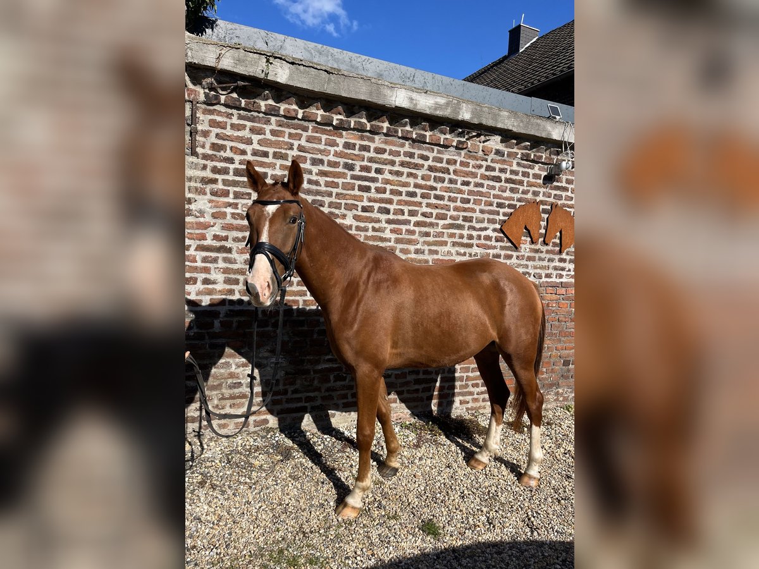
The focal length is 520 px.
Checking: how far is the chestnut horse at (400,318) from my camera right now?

332.0 cm.

